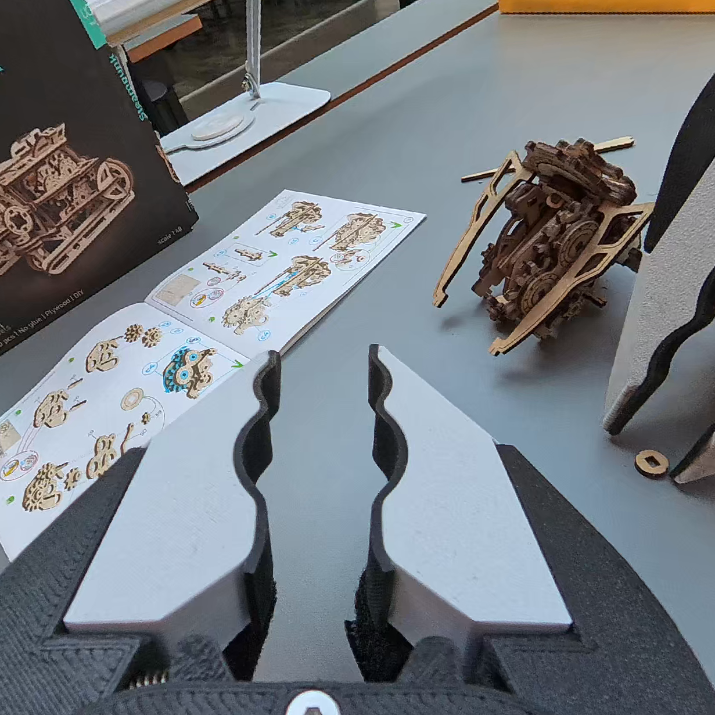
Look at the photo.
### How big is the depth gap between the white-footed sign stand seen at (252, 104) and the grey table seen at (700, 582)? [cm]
About 41.7 cm.

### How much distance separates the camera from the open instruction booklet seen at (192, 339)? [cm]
About 28.4 cm.

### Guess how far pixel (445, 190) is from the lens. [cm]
About 34.1 cm.

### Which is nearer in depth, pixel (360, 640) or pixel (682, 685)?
Pixel (682, 685).

